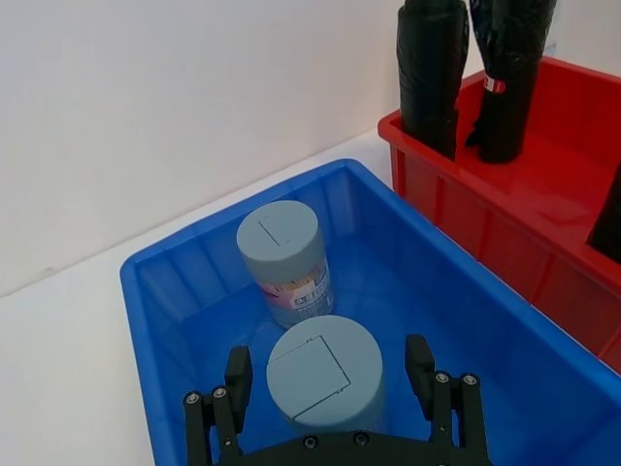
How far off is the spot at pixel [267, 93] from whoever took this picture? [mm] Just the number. 348
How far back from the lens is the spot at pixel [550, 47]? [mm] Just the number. 429
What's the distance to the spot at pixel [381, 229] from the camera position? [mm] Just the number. 269
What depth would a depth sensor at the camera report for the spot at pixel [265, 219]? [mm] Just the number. 224
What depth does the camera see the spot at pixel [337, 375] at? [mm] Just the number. 154
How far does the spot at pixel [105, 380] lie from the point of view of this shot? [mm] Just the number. 263
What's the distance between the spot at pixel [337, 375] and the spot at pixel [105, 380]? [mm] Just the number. 195
